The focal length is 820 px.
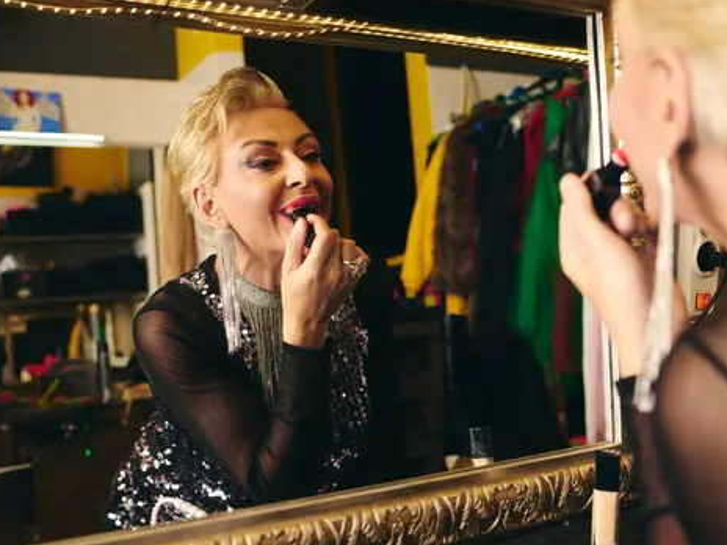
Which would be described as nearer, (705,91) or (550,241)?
(705,91)

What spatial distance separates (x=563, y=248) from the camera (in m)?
0.68

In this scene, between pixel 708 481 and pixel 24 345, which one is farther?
pixel 24 345

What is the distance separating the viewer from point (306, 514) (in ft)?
2.50

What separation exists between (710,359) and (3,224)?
1.85 ft

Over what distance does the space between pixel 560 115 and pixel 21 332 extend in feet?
2.05

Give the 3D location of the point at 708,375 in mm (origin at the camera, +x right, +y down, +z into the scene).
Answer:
(203, 60, 471)

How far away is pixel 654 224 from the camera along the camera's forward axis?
0.64 meters

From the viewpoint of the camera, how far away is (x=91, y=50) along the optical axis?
0.74 metres

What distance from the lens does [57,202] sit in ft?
2.34

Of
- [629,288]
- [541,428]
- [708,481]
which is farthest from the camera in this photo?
[541,428]

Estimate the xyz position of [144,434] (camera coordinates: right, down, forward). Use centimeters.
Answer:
(-20, 15, 75)

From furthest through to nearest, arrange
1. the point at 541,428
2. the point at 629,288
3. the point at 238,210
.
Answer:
the point at 541,428 > the point at 238,210 > the point at 629,288

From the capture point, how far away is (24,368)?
70cm

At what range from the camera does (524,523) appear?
2.87 feet

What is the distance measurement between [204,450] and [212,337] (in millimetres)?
103

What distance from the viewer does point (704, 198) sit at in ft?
1.81

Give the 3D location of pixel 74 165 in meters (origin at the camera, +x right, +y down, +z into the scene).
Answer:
(-0.25, -0.09, 0.71)

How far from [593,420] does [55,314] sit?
0.61 m

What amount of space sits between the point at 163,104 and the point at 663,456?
1.67ft

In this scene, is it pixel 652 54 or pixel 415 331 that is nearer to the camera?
pixel 652 54

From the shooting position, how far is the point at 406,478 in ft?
2.74

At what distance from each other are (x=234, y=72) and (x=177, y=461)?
36cm
